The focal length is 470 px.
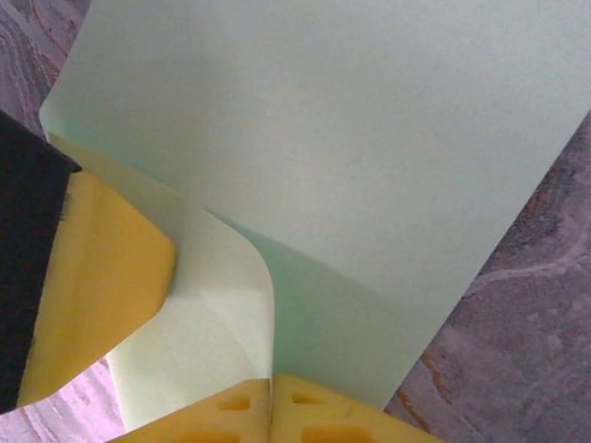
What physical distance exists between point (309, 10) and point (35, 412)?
120 mm

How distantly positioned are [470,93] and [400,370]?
50mm

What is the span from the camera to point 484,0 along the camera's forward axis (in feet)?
0.254

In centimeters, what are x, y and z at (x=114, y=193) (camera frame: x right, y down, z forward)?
(-2.8, -0.4, 7.1)

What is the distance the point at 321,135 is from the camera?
0.289 ft

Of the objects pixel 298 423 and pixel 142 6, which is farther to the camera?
pixel 142 6

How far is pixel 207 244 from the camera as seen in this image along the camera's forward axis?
0.097 meters

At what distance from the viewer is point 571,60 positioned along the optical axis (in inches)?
2.92

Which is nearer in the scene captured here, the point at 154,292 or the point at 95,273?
the point at 95,273

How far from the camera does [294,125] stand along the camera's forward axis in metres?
0.090

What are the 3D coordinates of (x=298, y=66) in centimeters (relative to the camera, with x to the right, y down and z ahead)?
(0.0, -2.9, 8.8)

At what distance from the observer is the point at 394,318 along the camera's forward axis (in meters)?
0.086

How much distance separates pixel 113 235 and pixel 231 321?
3.4 centimetres

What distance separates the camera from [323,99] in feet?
0.287

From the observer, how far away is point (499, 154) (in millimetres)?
79

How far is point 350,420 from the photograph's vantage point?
0.072 meters

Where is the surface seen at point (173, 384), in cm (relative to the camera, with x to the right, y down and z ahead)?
(-2.7, 3.7, 10.3)

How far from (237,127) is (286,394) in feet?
0.169

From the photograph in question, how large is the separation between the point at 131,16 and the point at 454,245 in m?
0.082

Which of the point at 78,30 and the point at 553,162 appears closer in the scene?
the point at 553,162

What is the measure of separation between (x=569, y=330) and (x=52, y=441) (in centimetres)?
12.2
